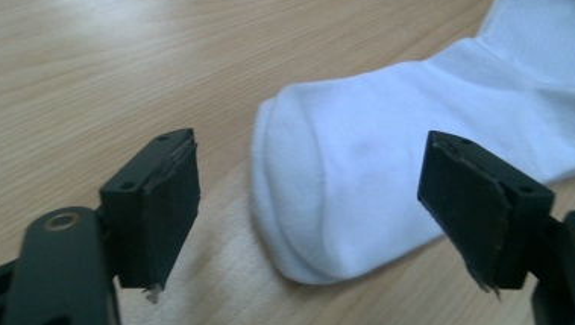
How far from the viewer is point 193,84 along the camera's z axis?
0.535 feet

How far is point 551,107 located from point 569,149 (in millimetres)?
23

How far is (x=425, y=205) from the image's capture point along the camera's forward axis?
10.2 cm

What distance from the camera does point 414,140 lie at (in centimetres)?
14.5

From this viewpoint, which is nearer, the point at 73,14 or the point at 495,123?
the point at 495,123

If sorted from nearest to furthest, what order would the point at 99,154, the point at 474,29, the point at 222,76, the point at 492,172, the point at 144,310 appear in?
the point at 492,172 < the point at 144,310 < the point at 99,154 < the point at 222,76 < the point at 474,29

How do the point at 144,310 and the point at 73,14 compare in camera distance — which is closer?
the point at 144,310

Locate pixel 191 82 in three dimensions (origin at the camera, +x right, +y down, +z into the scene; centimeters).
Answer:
(-4.7, -4.0, 16.3)

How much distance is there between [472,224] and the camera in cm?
8.0

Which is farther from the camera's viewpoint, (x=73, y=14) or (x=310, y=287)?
(x=73, y=14)

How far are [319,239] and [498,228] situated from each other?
0.052 m

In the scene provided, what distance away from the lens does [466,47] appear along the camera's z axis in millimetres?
173

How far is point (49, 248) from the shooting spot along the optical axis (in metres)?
0.062

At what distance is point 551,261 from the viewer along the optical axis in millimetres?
65

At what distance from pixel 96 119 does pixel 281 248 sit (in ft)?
0.341

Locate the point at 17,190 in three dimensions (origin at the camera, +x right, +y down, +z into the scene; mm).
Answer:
(-106, 11, 129)

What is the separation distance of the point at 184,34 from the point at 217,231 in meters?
0.115

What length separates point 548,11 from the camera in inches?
8.13

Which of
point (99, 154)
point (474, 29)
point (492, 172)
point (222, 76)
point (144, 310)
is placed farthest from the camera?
point (474, 29)

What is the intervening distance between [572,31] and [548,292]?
0.212m

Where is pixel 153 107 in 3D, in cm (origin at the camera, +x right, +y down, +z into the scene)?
(-6.3, -2.6, 15.4)

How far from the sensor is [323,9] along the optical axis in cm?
20.2

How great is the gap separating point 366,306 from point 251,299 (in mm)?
42
